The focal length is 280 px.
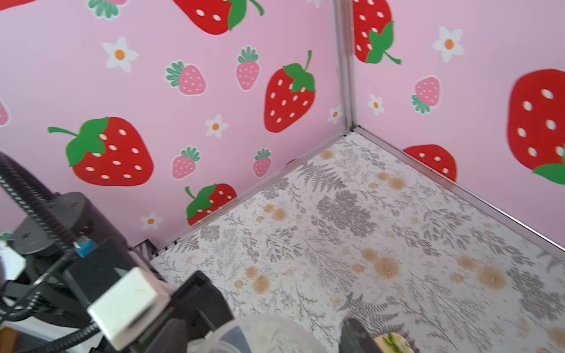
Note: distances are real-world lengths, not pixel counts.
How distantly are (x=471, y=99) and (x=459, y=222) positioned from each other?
9.25 inches

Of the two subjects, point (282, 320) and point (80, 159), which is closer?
point (282, 320)

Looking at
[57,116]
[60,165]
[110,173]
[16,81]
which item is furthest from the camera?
[110,173]

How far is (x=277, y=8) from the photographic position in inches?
25.95

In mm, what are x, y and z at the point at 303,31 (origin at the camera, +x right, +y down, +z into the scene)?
(49, -346, 721)

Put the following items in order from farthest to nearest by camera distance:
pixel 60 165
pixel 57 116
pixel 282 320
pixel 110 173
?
pixel 110 173 → pixel 60 165 → pixel 57 116 → pixel 282 320

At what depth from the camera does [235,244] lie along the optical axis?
27.88 inches

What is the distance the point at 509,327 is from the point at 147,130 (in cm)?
77.8

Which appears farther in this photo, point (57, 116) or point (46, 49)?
point (57, 116)

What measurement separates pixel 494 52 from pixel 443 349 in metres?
0.470

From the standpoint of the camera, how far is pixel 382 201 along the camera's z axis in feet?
2.294

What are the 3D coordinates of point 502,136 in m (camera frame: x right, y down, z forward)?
(0.410, -0.069, 0.555)

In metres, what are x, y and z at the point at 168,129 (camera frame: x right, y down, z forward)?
(-0.282, -0.108, 0.663)

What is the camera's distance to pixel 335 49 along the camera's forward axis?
0.797 metres

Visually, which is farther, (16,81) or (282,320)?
(16,81)

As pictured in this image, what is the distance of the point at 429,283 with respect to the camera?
1.787 ft

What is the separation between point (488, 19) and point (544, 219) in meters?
0.357

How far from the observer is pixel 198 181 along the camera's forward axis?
77.8 centimetres

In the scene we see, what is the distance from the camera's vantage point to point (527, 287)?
508 millimetres

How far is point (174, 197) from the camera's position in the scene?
30.03 inches

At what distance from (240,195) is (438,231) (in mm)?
538

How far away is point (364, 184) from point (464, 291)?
0.996 ft

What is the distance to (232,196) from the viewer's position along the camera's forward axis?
0.869 meters
